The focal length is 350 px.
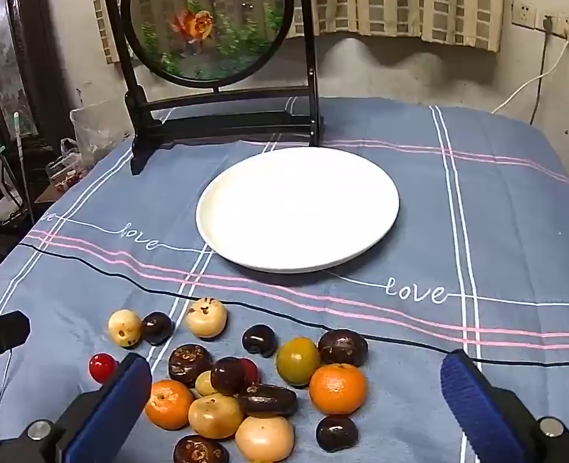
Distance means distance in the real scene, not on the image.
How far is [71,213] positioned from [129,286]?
0.832 feet

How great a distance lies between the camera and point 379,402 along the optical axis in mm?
261

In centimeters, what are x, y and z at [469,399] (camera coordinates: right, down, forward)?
(5.4, 4.8, 8.2)

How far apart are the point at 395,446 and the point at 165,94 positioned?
1472mm

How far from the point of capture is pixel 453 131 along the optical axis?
22.07 inches

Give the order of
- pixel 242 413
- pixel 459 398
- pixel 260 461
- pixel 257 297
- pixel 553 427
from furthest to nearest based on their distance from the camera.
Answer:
pixel 257 297 → pixel 242 413 → pixel 260 461 → pixel 459 398 → pixel 553 427

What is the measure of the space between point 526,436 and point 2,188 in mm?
2619

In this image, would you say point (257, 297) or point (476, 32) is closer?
point (257, 297)

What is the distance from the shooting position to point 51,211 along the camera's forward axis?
0.537m

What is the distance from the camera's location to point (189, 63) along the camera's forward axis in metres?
0.543

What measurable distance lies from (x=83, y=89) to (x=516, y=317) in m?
1.843

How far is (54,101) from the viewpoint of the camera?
130.8 cm

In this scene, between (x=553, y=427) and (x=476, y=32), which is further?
(x=476, y=32)

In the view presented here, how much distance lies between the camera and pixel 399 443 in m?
0.228

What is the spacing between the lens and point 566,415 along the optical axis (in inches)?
7.79

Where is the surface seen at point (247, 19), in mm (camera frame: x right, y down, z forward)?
(-61, -339, 479)

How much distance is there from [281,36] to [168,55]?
20.2 cm

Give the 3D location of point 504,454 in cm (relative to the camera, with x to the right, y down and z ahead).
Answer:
(5.3, 5.3, 5.9)

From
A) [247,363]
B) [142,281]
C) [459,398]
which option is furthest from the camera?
[142,281]

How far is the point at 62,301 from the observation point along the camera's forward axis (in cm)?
38.5

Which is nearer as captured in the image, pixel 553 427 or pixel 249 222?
pixel 553 427

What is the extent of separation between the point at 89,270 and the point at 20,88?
148.1cm

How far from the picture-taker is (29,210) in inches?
58.65
